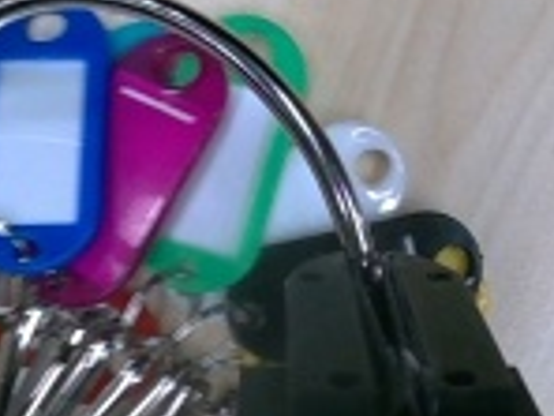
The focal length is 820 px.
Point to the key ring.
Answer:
(117, 16)

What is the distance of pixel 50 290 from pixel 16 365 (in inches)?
0.52

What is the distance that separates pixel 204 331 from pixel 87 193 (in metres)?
0.028

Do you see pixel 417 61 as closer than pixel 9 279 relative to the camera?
No

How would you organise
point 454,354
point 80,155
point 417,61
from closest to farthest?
point 454,354 < point 80,155 < point 417,61

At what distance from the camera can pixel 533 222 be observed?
0.515 ft

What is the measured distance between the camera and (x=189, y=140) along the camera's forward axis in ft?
0.436

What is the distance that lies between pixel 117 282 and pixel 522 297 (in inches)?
3.09

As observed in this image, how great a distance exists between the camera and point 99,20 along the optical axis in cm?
13.5

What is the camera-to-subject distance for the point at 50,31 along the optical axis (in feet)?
0.443

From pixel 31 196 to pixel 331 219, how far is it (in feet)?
0.154

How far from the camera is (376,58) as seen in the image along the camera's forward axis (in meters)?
0.150

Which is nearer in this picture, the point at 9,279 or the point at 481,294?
the point at 9,279

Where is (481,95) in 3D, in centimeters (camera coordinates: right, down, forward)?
(3.8, -2.1, 15.3)

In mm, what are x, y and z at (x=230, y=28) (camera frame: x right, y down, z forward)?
(-8, -31, 143)

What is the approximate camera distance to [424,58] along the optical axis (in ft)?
0.496

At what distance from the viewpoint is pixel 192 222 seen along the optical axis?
134 millimetres

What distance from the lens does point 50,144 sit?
126 millimetres
